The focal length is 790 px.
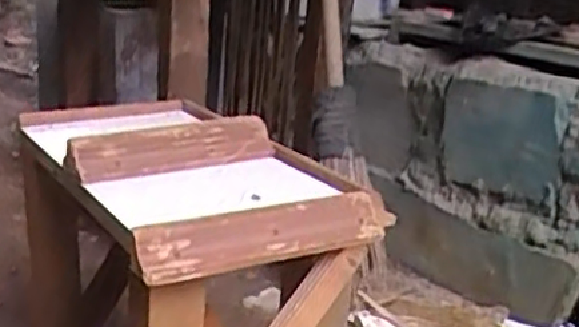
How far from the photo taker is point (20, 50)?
250.5 cm

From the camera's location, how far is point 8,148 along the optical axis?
183.7cm

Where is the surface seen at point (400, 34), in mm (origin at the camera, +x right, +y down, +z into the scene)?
(191, -222, 1365)

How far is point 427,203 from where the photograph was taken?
48.59 inches

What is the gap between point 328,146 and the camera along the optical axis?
1.142m

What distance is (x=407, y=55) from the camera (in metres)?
1.303

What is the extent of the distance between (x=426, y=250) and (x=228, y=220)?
726mm

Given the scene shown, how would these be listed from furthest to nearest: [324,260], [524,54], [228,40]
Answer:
[228,40]
[524,54]
[324,260]

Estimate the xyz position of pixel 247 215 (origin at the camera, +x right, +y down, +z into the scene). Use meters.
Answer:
(-0.029, 0.036, 0.538)

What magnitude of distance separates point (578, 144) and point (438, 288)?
0.295 metres

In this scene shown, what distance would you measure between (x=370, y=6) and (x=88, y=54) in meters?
0.531

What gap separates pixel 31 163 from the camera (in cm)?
77.8

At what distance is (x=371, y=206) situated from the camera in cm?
59.4

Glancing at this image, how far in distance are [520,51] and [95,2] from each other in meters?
0.716

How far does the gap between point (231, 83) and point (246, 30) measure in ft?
0.368

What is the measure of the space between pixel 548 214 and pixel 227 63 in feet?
2.551

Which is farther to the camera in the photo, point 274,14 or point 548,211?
point 274,14

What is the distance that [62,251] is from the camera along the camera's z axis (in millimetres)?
809

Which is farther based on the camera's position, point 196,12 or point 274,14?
point 274,14

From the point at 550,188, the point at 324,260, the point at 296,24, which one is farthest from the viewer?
the point at 296,24

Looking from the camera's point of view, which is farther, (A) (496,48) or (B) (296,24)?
(B) (296,24)

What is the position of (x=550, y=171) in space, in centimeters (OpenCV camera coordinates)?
(36.7, 1.2, 111.6)

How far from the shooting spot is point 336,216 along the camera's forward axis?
1.897 ft
